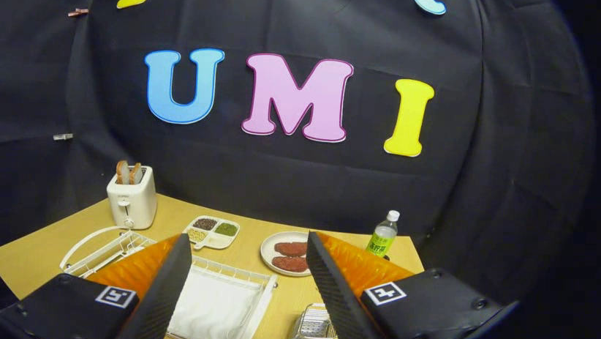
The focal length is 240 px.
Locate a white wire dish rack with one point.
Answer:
(216, 309)

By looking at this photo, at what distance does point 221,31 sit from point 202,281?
81.3 centimetres

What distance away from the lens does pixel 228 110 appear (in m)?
0.709

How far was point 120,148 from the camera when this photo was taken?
0.770 m

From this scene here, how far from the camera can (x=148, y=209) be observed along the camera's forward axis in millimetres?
572

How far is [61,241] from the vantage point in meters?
0.378

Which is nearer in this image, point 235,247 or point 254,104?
point 235,247

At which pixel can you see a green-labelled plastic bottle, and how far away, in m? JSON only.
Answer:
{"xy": [383, 234], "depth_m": 0.542}

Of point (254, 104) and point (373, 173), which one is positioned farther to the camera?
point (373, 173)

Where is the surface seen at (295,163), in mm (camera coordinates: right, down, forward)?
(-17, -21, 771)

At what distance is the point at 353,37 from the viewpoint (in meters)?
0.630

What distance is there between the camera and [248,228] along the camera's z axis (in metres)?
0.708

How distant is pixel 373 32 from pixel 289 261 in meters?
0.797

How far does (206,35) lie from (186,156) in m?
0.484

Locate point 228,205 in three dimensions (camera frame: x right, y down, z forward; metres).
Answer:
(-0.254, 0.153, 0.830)

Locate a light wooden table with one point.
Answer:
(33, 258)

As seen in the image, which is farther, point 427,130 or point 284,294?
point 427,130

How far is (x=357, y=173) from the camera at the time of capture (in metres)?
0.783

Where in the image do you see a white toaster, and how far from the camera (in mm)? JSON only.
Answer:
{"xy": [131, 200], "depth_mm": 509}

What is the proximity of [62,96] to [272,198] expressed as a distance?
101.5 centimetres

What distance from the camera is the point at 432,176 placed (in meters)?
0.796
